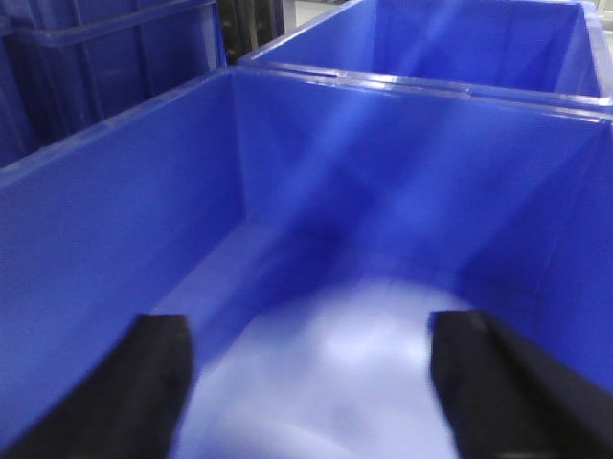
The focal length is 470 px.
> What distance is point column 64, row 343 from the camera at? Reply in plain English.
Around 32.4 centimetres.
> what is distance of point column 143, row 215 to the camera
Reply in plain English.
38.0 centimetres or so.
> Work out how far point column 444, row 377 is from the camera's viewpoint. Reply in plain English.
Maybe 10.3 centimetres.
> Estimate the distance from the camera to point column 521, row 67. Reply in plain English.
It's 76.8 centimetres away.
> Which is the far one, point column 360, row 141 or point column 509, row 394? Reply in plain English.
point column 360, row 141
> Guess how far point column 186, row 221 is from the lens. Reply in plain English.
Approximately 44.0 centimetres.
